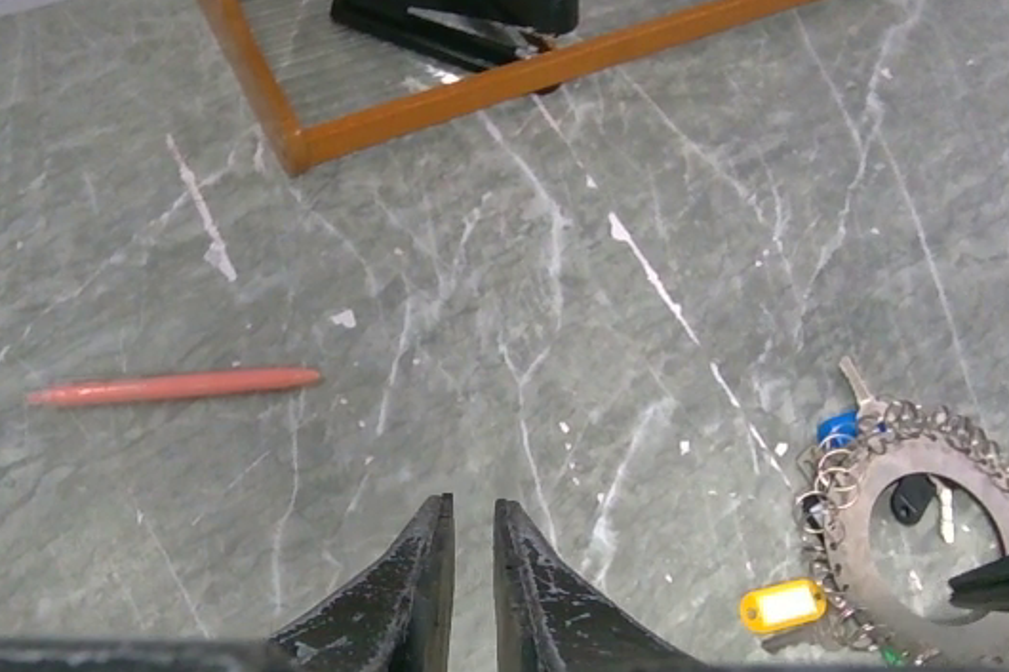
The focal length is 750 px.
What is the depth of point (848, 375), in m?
0.452
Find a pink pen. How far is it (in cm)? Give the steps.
Location: (179, 383)
Opposite edges: (27, 400), (319, 375)
Size in the image = sqrt((319 - 27)**2 + (400 - 375)**2) = 293 px
Real size ~ 14.7 cm
Depth = focal length * real size / size in the image = 750 * 14.7 / 293 = 37.6 cm
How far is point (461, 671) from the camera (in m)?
0.366
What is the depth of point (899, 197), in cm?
50.4
